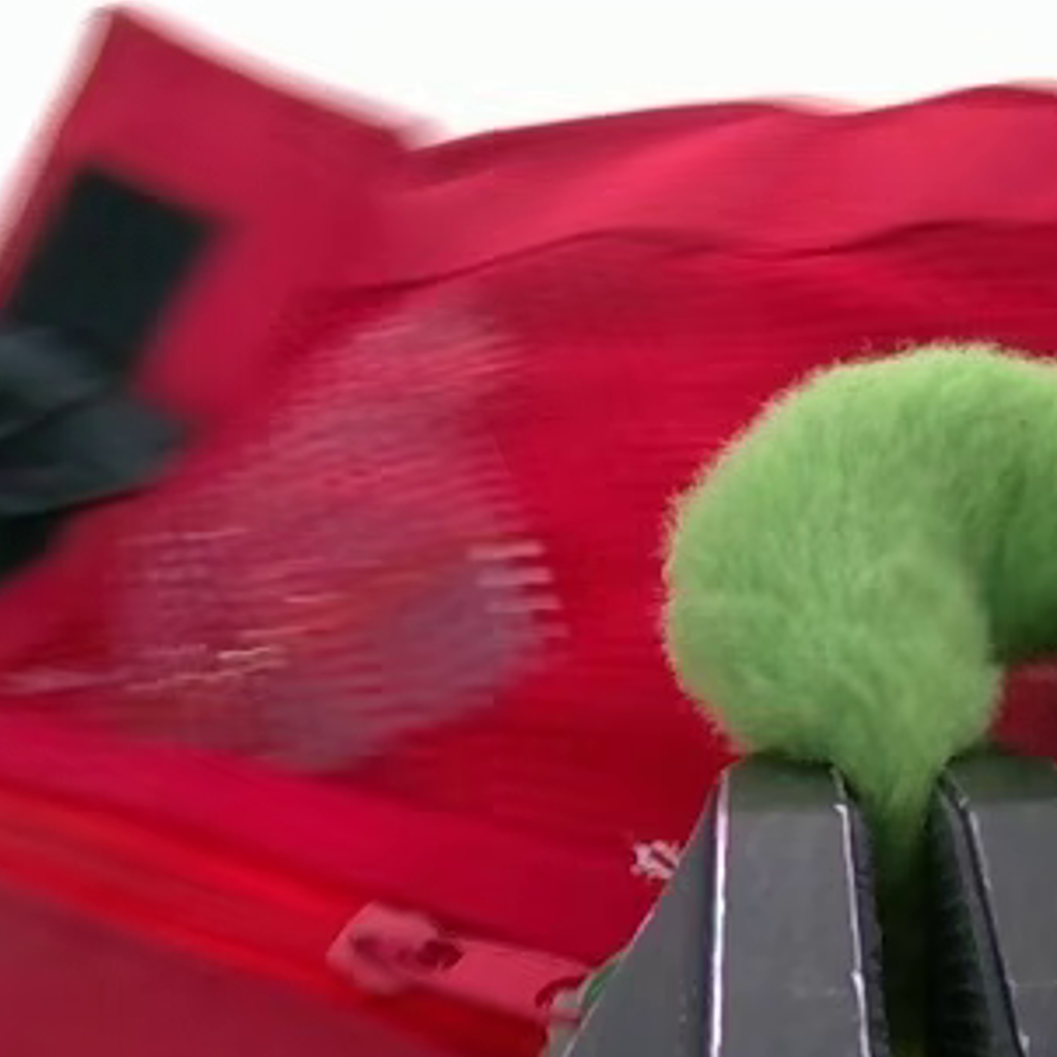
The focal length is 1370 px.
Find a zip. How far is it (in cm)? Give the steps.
Location: (348, 946)
Edge pixels: (186, 953), (218, 856)
Span in the image = √((218 - 186)² + (953 - 856)²) = 102 px
Actual span ≈ 1.1 cm
Depth = focal length × actual span / span in the image = 1370 × 1.1 / 102 = 14.8 cm
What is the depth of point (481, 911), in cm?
13.6
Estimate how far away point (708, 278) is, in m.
0.18
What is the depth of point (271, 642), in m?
0.18
